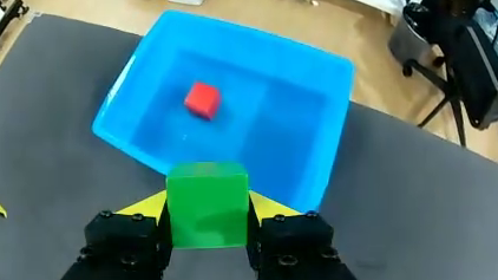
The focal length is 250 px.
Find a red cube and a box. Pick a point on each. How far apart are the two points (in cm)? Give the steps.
Red cube: at (203, 101), depth: about 26.8 cm
Box: at (129, 125), depth: about 28.3 cm
Gap in the image plane: about 9.5 cm
Depth gap = 28.3 - 26.8 = 1.5 cm
Straight-line distance = sqrt(gap in the image plane^2 + depth gap^2) = sqrt(9.5^2 + 1.5^2) = 9.6 cm
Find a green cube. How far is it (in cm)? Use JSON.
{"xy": [208, 203], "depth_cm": 9.6}
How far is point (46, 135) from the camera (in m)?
0.31
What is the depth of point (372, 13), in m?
1.20
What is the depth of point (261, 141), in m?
0.27
